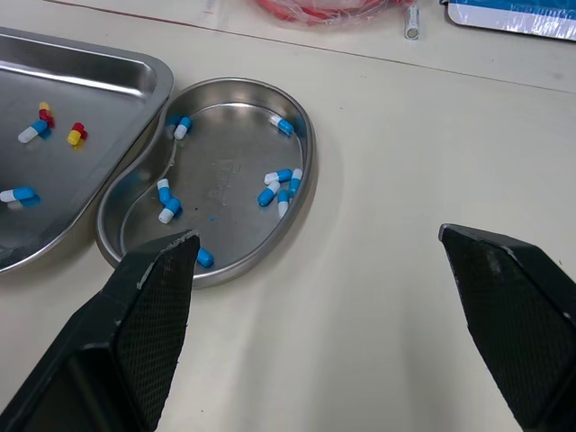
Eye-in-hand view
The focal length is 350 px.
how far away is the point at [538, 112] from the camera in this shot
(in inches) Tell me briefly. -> The point at [538, 112] lies at roughly 11.8 inches from the camera.
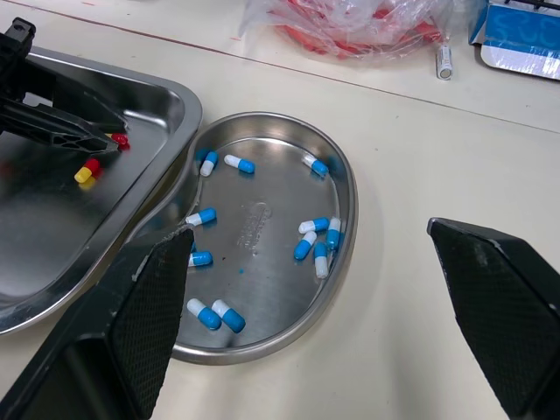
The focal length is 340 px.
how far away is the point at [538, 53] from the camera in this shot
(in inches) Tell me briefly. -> The point at [538, 53] lies at roughly 13.3 inches from the camera.
